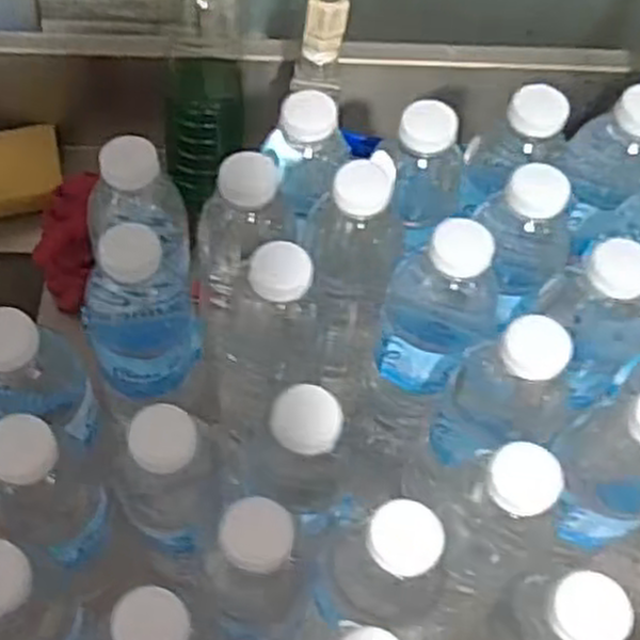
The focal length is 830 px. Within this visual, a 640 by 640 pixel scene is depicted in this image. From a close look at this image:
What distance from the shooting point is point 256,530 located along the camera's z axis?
35.3 centimetres

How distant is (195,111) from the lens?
0.647 metres

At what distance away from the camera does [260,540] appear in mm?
354

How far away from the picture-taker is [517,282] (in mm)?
506

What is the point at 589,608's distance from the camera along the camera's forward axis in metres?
0.345

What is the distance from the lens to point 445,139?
49.2 centimetres

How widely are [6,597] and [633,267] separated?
34.0 centimetres

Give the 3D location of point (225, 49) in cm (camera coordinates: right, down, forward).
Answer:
(-7.4, -20.0, 63.4)

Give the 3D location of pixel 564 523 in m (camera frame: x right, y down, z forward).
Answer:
(0.126, 0.108, 0.451)

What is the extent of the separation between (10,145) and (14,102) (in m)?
0.078

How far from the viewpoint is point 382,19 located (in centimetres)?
75.5

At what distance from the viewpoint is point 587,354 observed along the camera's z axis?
495 mm

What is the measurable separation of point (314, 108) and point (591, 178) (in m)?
0.182

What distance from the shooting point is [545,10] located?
2.458ft

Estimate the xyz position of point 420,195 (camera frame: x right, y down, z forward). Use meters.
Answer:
(0.057, -0.073, 0.519)
